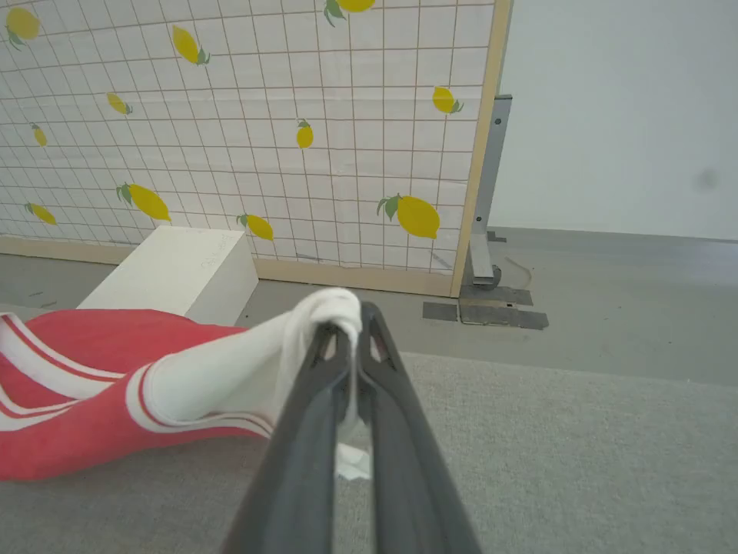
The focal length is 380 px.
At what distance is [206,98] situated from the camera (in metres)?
0.63

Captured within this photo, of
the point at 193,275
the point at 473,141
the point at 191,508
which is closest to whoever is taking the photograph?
the point at 191,508

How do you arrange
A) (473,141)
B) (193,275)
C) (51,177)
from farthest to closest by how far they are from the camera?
1. (51,177)
2. (193,275)
3. (473,141)

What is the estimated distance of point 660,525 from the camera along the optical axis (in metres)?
0.20

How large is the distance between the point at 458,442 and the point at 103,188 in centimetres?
90.4

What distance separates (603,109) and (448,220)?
34.7 cm

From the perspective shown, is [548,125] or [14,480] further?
[548,125]

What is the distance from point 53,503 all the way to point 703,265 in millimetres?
1159

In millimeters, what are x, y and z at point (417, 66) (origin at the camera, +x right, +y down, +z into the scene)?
(72, -311, 562)

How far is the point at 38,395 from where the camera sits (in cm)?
21.9

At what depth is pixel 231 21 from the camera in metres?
0.55

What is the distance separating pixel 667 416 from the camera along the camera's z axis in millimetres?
260

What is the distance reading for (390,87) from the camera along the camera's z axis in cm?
58.5

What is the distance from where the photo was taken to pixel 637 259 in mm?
896

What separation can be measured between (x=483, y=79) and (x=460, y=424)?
505mm

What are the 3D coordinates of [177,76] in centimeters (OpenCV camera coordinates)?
(-32.6, -34.3, 61.5)

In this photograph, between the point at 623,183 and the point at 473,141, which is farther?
the point at 623,183

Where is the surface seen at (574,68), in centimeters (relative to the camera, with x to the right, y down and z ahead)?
(36.2, -36.6, 68.1)

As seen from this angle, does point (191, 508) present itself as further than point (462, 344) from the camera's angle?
No

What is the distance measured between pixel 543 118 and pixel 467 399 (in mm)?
665

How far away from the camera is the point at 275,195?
0.74m

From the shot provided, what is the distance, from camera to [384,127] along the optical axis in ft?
2.05

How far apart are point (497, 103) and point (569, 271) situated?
0.41m
